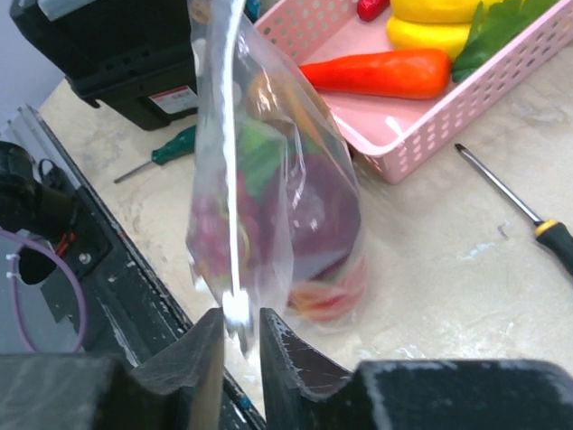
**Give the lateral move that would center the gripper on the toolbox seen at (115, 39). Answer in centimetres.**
From here, 12 centimetres left.

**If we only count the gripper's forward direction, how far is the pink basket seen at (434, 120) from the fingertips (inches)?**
The pink basket seen at (434, 120) is 7 inches ahead.

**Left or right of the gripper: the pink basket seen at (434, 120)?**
Right, judging by the image.

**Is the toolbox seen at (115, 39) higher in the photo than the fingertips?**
Yes.

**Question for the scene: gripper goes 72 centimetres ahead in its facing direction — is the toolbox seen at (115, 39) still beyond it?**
No.

